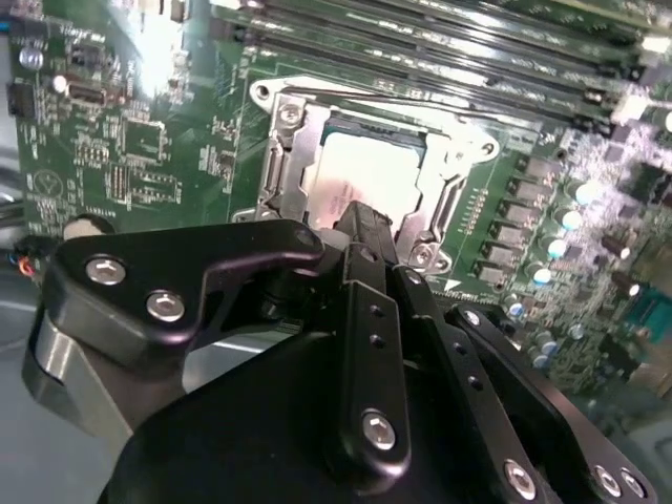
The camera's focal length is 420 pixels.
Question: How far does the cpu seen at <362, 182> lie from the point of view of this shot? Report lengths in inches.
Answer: Around 6.8 in.

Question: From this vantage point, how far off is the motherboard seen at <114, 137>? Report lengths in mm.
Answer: I'd say 172 mm.

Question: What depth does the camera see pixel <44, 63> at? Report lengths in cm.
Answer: I'd estimate 15.9 cm.

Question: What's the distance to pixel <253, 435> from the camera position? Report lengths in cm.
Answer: Somewhere near 6.1 cm.

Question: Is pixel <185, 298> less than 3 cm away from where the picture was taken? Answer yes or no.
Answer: No.

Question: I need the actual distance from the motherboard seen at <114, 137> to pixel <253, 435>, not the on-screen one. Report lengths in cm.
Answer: Around 15.5 cm, point to point.

